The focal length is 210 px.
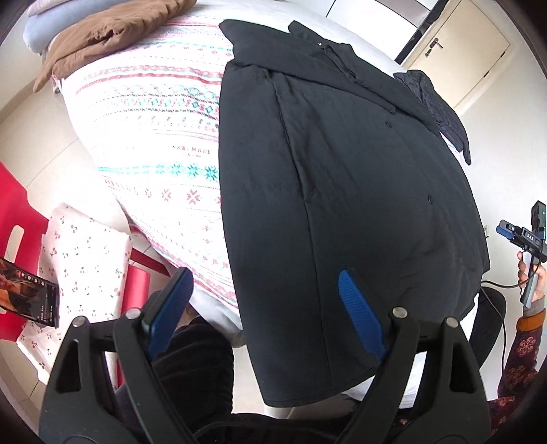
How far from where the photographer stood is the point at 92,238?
22.6cm

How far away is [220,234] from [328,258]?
0.292 ft

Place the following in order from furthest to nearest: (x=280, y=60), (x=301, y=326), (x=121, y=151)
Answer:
(x=280, y=60) → (x=121, y=151) → (x=301, y=326)

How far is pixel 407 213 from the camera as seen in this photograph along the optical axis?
20.7 centimetres

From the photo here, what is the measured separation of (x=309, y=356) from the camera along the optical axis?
122 millimetres

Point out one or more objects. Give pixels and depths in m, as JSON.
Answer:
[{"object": "patterned blanket", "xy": [164, 143], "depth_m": 0.185}]

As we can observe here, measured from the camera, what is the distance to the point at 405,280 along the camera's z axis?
0.537 ft

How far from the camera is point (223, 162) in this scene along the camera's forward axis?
0.172 metres

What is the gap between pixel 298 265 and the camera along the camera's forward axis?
0.485 ft

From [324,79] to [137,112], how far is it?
0.278 meters

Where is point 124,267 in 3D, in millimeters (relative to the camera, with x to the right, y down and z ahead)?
(-190, 68, 231)

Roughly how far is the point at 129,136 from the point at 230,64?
172 millimetres

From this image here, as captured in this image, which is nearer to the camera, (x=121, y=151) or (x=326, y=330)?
(x=326, y=330)

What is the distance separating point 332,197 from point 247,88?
0.161 m

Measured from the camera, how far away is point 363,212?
0.608ft

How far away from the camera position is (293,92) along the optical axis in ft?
0.771

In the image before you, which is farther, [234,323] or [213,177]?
[234,323]

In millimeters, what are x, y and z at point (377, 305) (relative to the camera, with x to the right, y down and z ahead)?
(46, 37, 72)
